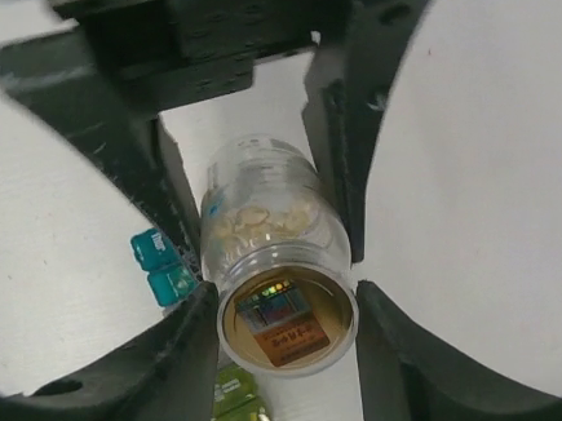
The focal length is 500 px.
> How far back from the lens is the spot at 21,61? (in m)
About 0.107 metres.
> Under 0.16 metres from the camera, the spot at 436,295? Reply YES or NO.
NO.
> What's the distance from my viewpoint to the spot at 538,217? (in m)
About 0.398 metres.
> Does the spot at 202,218 appear closer to the camera than the spot at 489,74 in this picture? Reply YES or NO.
YES.
> Tell me the distance from the viewpoint to the spot at 4,61. (in m)
About 0.106 metres.
> Depth estimate for the spot at 75,61, please. (in m)
About 0.108 metres.
> How far are the spot at 75,61 and the spot at 436,295 from each other? (in m)
About 0.338 metres.
